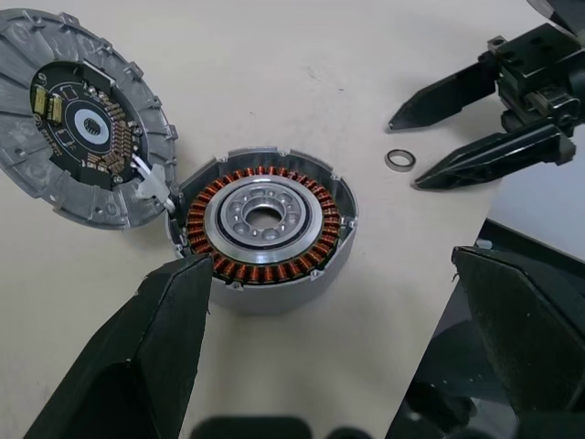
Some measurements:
Operator: Measure the straight-line distance from pixel (405, 165) to the housing at (262, 225). I need it in cm. Just the number.
Robot: 11.2
Operator: How far away from the viewer does the housing at (262, 225) sit in cm? Just the number.
Robot: 18.1
Operator: So how far is pixel (184, 401) from pixel (24, 40) in cm? Just the number.
Robot: 13.5
Operator: Less than 22 cm between the lens and pixel (25, 189)? (Y/N)
Robot: Y
Operator: Checking: how far is pixel (445, 278) from my camera right now in cm? Just the number.
Robot: 18.5
Operator: depth of pixel (184, 401)
I need it in cm. Just the number.
Robot: 7.7
Operator: In this picture, how far from the camera is pixel (405, 165) in cm? Just the number.
Robot: 23.7
